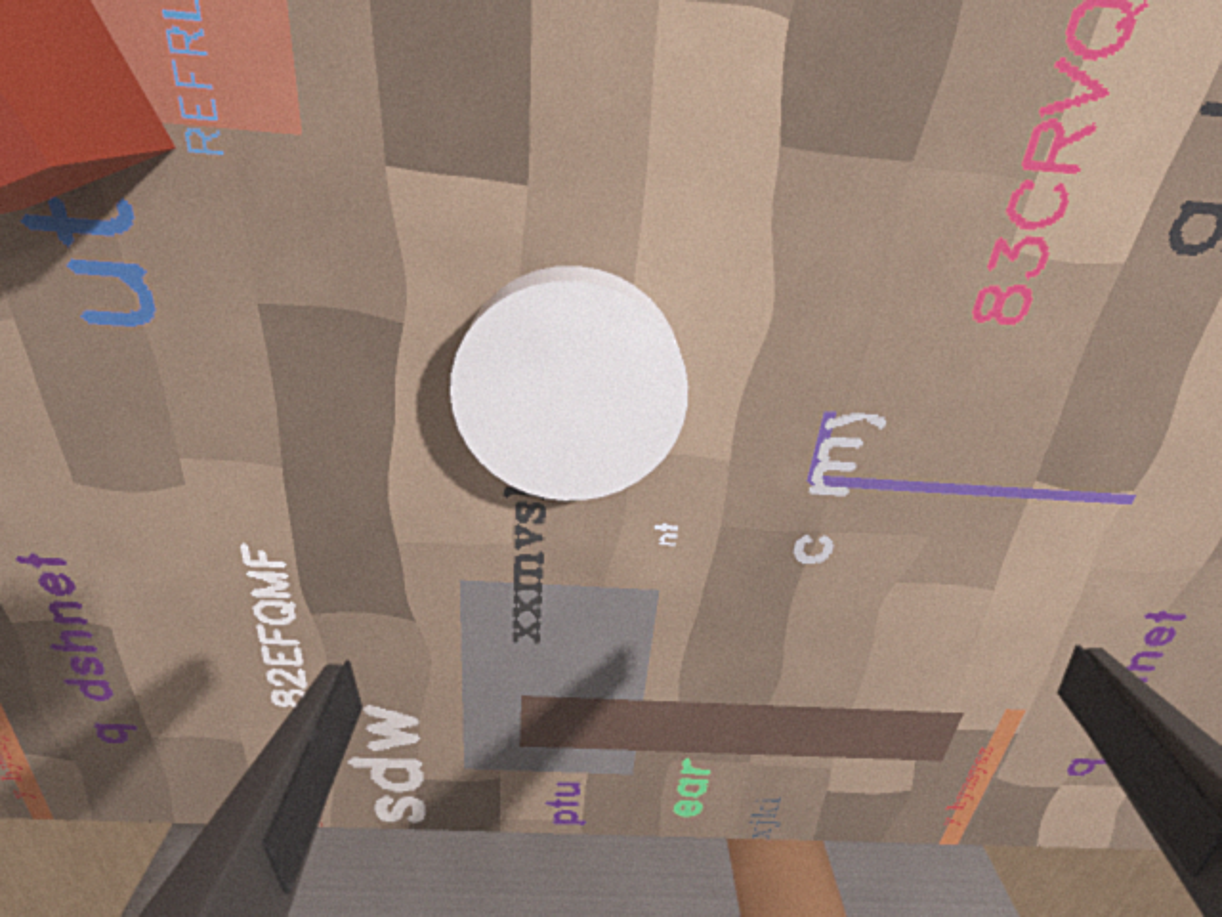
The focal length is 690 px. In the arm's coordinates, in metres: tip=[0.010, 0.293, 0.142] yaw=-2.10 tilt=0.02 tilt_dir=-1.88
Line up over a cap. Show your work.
Cap: at (569, 384)
Where the gripper would land: (661, 440)
Gap right in the picture ≈ -0.020 m
Gap up in the picture ≈ 0.021 m
Picture right, in the arm's axes = (cos(yaw), sin(yaw)) = (cos(-2.10), sin(-2.10)) = (-0.505, -0.863)
Picture up, in the arm's axes = (-sin(yaw), cos(yaw)) = (0.863, -0.505)
Move = gap right × picture right + gap up × picture up = -0.020 × (-0.505, -0.863) + 0.021 × (0.863, -0.505) = (0.028, 0.007) m
Target = tip + move = (0.010, 0.293) + (0.028, 0.007) = (0.038, 0.300) m
Length of the move = √(0.028² + 0.007²) = 0.029 m
Lined up before the move (within 0.02 m)? 0.029 ≥ 0.02, so no
